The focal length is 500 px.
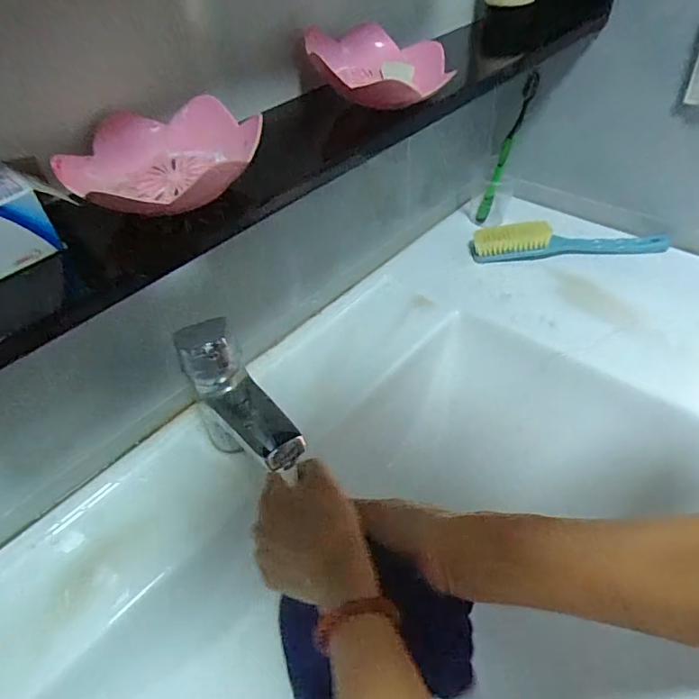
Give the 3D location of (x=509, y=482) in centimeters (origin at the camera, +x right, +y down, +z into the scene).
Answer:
(15.8, 13.2, 49.8)

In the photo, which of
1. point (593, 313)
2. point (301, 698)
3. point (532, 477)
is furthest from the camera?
point (593, 313)

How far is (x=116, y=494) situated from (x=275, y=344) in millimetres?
207

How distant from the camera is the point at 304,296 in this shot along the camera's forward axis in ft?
1.821

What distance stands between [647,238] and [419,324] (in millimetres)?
307

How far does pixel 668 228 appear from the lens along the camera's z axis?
1.965ft

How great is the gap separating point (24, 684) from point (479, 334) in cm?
48.5

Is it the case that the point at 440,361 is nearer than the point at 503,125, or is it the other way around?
the point at 440,361

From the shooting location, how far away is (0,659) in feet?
1.176

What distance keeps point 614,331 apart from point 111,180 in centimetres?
48.8

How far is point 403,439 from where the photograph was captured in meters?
0.520

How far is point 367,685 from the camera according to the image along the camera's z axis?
258mm

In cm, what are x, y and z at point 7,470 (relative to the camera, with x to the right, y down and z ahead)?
(-27.5, 9.7, 40.4)

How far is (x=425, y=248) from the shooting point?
65.1cm

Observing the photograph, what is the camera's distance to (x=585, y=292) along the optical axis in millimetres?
581

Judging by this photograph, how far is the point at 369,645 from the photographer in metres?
0.274

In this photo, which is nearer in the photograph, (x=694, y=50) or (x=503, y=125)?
(x=694, y=50)

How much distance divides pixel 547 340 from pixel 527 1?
1.092 feet

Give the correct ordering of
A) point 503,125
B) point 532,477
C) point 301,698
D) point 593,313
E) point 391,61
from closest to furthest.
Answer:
point 391,61 → point 301,698 → point 532,477 → point 593,313 → point 503,125

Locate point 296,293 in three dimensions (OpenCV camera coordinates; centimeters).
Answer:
(-5.7, -6.1, 54.6)

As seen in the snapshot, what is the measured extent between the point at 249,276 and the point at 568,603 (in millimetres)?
373

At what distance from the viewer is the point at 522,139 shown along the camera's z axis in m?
0.638

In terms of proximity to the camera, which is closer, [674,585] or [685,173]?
[674,585]
